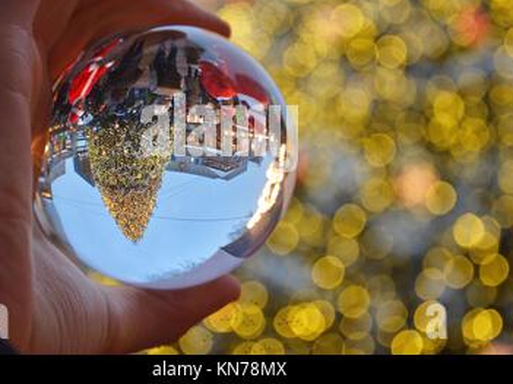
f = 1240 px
Q: i wonder if the crystal ball seen at (164, 158) is wider than 4 cm
(Y/N)
A: Y
Q: Depth reading at the crystal ball seen at (164, 158)? Roughly is fine.
A: about 37 cm
